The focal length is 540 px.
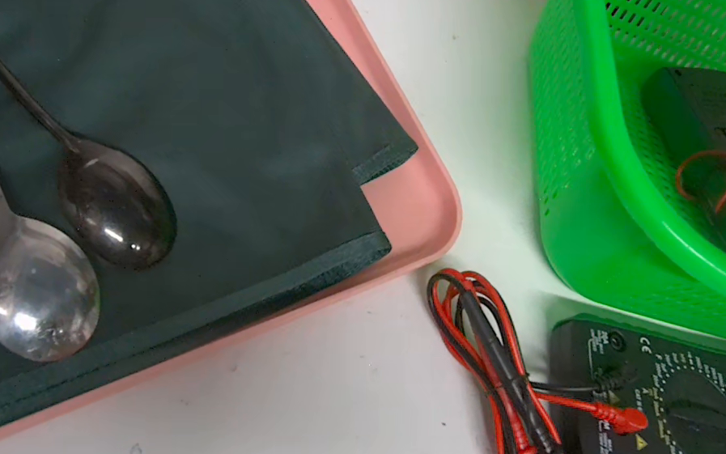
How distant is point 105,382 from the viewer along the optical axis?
0.650 feet

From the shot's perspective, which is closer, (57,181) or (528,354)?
(57,181)

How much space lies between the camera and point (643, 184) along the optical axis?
20.4 centimetres

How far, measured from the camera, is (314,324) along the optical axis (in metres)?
0.240

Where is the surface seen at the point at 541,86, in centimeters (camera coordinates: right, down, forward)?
(10.7, -7.9, 32.7)

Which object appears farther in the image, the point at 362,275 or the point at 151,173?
the point at 362,275

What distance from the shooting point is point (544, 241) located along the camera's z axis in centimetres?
29.4

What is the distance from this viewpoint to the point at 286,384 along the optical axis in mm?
224

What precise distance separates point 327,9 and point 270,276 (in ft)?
0.555

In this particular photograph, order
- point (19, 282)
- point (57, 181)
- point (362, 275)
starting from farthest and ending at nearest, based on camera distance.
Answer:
point (362, 275)
point (57, 181)
point (19, 282)

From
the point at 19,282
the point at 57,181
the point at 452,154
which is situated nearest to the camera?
the point at 19,282

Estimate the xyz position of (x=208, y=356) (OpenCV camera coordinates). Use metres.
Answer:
(-0.062, 0.049, 0.219)

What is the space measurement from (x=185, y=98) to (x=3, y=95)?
0.240ft

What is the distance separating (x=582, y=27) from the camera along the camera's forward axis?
0.247 m

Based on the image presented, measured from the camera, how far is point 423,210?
0.285 metres

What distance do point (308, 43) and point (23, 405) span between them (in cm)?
20.6

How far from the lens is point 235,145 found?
10.11 inches

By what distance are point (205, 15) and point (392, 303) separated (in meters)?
0.167

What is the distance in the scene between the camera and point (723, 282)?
199 millimetres

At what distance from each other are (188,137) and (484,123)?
0.177 metres

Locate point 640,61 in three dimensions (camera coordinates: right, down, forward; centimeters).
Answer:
(20.6, -11.5, 40.3)

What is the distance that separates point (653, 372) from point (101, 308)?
245 millimetres
